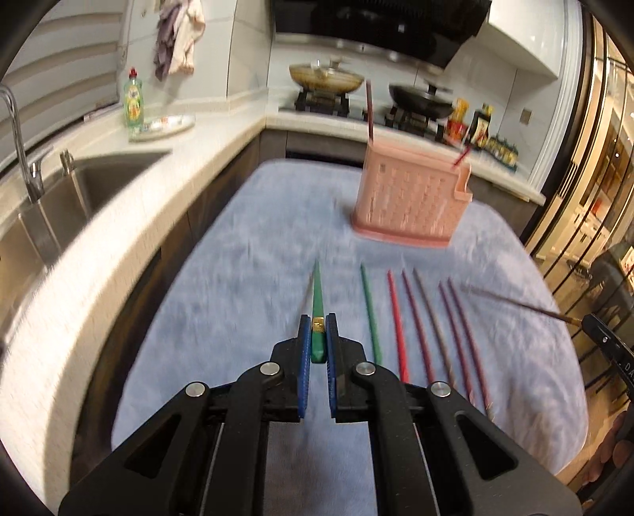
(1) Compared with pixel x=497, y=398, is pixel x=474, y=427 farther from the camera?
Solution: No
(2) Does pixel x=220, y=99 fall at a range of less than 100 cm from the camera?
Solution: Yes
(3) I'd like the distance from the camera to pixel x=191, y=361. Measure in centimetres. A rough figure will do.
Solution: ~20 cm
